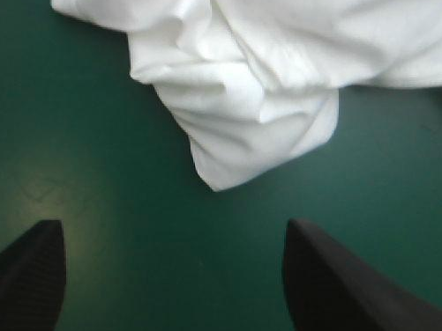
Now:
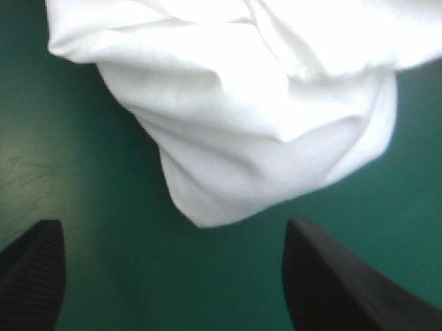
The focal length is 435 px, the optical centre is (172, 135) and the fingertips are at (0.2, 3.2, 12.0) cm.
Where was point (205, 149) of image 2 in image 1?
[217, 134]
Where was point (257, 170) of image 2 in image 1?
[249, 145]
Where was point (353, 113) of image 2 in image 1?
[302, 110]
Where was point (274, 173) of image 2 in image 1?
[259, 147]
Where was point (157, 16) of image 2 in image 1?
[192, 58]
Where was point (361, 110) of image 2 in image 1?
[307, 109]
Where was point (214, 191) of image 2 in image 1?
[223, 162]
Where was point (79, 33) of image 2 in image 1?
[148, 66]
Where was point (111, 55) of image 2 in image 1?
[165, 78]
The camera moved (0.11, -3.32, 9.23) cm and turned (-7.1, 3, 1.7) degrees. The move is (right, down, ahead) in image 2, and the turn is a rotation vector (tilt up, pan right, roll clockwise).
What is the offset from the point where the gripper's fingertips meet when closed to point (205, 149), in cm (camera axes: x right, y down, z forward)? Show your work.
In image 1: (217, 134)
Lens distortion: small
With the camera's turn undone = (217, 134) rotated by (7.1, -3, -1.7) degrees = (193, 79)
Disparity in y = 79 - 149 = -70 px
Pixels from centre = 79 - 135 = -56 px
Depth = (focal length * move down - pixels from centre * move ahead) / disparity = (435 * (-3.32) - (-56) * 9.23) / (-70) = (-1444.2 - (-516.88)) / (-70) = -927.32 / (-70) = 13.2 cm
Right of the camera = (x - centre x) * depth / focal length = (205 - 172) * 13.2 / 435 = 1.0 cm
Down from the camera = (y - centre y) * depth / focal length = (149 - 135) * 13.2 / 435 = 0.4 cm
Offset = (right, down, depth) - fingertips = (1.0, 0.4, 13.2) - (0.2, 3.2, 12.0) = (0.8, -2.8, 1.2) cm
If I closed now, would that point be between the fingertips? no
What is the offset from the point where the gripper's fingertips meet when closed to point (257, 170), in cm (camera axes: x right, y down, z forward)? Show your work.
In image 1: (249, 145)
Lens distortion: small
With the camera's turn undone = (249, 145) rotated by (7.1, -3, -1.7) degrees = (225, 89)
Disparity in y = 89 - 170 = -81 px
Pixels from centre = 89 - 135 = -46 px
Depth = (focal length * move down - pixels from centre * move ahead) / disparity = (435 * (-3.32) - (-46) * 9.23) / (-81) = (-1444.2 - (-424.58)) / (-81) = -1019.62 / (-81) = 12.6 cm
Right of the camera = (x - centre x) * depth / focal length = (257 - 172) * 12.6 / 435 = 2.5 cm
Down from the camera = (y - centre y) * depth / focal length = (170 - 135) * 12.6 / 435 = 1.0 cm
Offset = (right, down, depth) - fingertips = (2.5, 1.0, 12.6) - (0.2, 3.2, 12.0) = (2.3, -2.2, 0.6) cm
If I closed now, would that point be between the fingertips? maybe
